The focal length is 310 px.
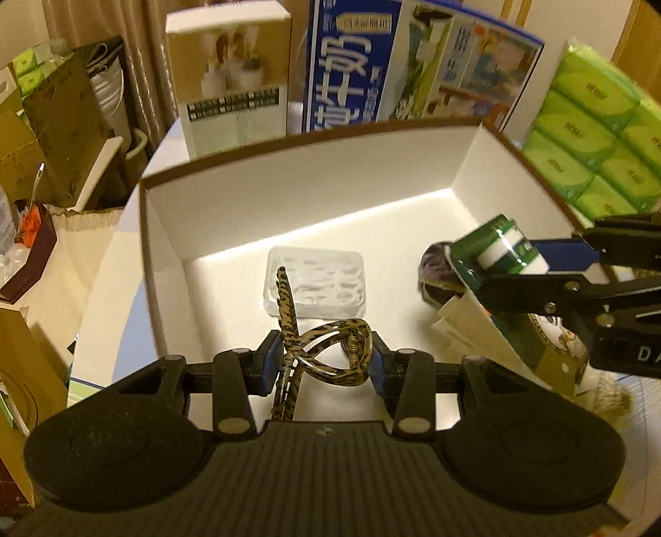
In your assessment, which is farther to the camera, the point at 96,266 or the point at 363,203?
the point at 96,266

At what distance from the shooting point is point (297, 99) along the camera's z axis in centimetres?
35.6

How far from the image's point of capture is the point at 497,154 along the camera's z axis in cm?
28.0

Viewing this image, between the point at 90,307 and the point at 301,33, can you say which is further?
the point at 301,33

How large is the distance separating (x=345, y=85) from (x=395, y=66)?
0.065 m

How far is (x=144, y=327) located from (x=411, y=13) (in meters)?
0.409

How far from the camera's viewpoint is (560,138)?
34.1 cm

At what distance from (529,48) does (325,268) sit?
35.6cm

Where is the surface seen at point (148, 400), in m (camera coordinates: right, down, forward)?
(-0.044, 0.035, 0.062)

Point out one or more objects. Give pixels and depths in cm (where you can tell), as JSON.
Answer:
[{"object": "white open box", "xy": [289, 198], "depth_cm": 27.1}, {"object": "beige carton", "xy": [231, 83], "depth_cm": 28.5}, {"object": "clear plastic case", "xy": [316, 285]}, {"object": "blue milk carton", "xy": [412, 66], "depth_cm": 29.1}]

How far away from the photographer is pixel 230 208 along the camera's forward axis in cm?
25.0

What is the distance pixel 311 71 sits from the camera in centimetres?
30.2

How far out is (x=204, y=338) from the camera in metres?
0.245

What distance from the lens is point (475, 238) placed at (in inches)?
5.49

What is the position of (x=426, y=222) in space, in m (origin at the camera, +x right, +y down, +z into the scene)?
(0.117, -0.045, 0.338)

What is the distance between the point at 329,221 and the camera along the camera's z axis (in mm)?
323

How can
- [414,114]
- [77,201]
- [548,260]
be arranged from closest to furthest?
1. [548,260]
2. [414,114]
3. [77,201]

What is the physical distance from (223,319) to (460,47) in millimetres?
379
